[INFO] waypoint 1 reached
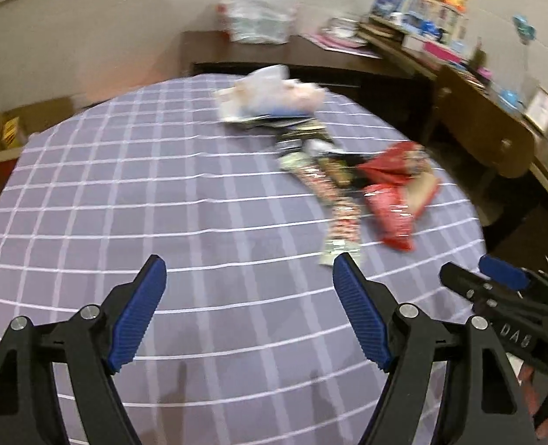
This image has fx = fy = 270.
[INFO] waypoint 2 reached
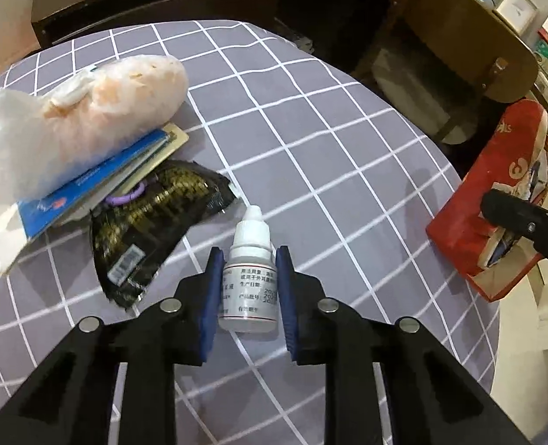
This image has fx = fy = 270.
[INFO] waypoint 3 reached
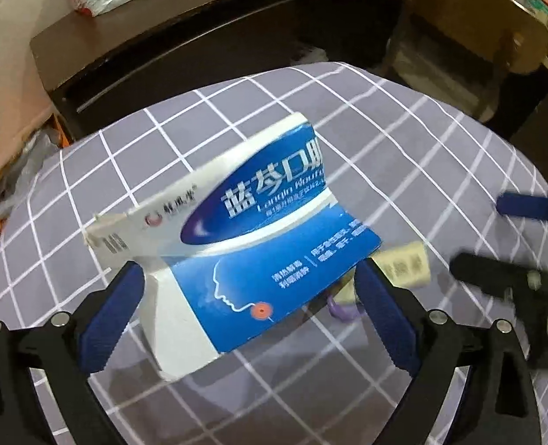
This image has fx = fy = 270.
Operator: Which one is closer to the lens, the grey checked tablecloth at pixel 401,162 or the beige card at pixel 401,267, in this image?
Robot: beige card
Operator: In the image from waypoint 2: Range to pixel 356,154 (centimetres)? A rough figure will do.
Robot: 17
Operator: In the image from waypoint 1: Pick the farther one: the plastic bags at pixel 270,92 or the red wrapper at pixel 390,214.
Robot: plastic bags
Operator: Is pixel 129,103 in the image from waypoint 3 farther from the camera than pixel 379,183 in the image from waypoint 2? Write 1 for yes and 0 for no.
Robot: 1
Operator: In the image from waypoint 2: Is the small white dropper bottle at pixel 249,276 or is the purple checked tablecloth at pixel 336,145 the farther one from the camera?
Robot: purple checked tablecloth
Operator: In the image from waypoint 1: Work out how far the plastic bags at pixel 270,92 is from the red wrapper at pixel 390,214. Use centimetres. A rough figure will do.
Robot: 19
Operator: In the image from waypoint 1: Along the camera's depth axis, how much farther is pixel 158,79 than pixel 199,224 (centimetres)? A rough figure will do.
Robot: 72
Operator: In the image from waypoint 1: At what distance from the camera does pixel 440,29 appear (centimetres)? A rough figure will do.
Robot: 97
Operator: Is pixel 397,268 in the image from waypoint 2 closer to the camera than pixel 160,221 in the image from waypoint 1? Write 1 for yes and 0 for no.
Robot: 1
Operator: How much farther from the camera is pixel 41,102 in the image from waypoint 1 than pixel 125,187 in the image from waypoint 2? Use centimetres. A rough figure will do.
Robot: 63
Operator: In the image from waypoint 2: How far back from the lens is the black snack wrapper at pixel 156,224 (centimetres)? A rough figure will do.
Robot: 12
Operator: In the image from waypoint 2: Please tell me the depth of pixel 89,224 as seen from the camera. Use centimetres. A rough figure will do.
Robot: 12
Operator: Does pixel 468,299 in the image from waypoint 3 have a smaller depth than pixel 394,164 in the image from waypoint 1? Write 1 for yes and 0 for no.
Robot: 1
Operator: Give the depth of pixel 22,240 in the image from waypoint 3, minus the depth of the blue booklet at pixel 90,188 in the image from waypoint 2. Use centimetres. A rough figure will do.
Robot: 2
